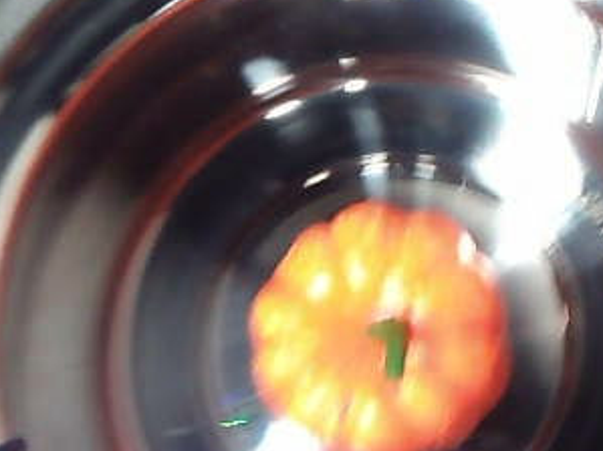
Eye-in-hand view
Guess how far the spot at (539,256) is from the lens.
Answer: 31.7 centimeters.
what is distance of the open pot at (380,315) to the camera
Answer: 24.7 centimeters.
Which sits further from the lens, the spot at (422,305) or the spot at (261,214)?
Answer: The spot at (261,214).
